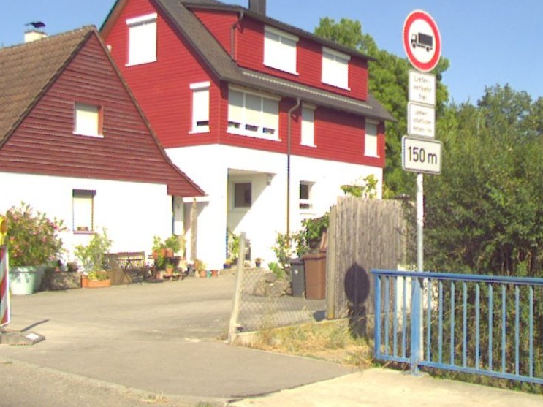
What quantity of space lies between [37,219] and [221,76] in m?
8.03

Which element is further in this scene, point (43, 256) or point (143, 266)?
point (143, 266)

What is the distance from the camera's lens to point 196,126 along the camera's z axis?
25.2 metres

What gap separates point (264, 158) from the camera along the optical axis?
1032 inches

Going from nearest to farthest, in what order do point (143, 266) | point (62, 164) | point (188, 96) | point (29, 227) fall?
1. point (29, 227)
2. point (62, 164)
3. point (143, 266)
4. point (188, 96)

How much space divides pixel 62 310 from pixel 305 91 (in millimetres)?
15441

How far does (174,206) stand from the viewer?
79.9 feet

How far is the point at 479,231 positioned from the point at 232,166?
57.0 feet

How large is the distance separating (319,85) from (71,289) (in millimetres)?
13974

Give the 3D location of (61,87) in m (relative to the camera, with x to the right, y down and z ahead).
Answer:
(-5.62, -3.05, 20.11)

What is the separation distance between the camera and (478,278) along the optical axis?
7.59m

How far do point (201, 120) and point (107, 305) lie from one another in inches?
381

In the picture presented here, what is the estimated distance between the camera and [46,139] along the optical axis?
1972 cm

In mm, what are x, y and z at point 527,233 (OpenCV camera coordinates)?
(2544, 286, 7078)

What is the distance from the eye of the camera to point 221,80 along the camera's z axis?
24.1 metres

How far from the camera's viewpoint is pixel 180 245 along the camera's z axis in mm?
22358

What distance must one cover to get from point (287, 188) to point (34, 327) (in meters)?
16.0

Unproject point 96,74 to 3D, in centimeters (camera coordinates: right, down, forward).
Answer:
(-492, -352, 2103)

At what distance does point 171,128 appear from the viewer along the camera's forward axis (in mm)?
25734

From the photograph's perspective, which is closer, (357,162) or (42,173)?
(42,173)

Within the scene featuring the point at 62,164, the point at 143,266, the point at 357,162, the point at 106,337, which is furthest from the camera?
the point at 357,162

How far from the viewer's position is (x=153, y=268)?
2178cm

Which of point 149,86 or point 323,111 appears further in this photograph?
point 323,111
